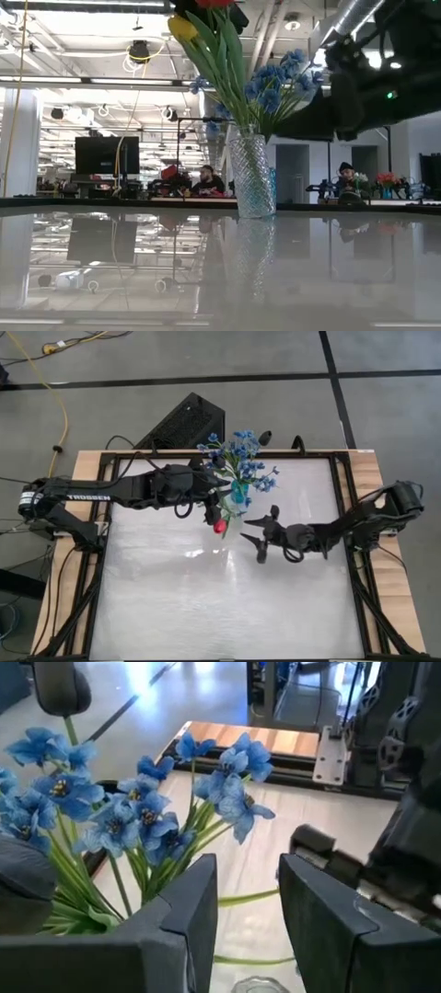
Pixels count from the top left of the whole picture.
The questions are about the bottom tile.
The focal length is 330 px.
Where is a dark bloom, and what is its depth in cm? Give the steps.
Pixel: (60, 672)
Opposite edges: (34, 683), (79, 668)
Apparent span = √((79 - 34)² + (683 - 668)²) = 47 px
Actual span ≈ 2.9 cm
Distance = focal length × actual span / apparent span = 330 × 2.9 / 47 = 20.4 cm
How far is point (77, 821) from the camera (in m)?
0.183
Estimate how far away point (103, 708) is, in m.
2.737
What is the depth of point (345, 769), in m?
0.570
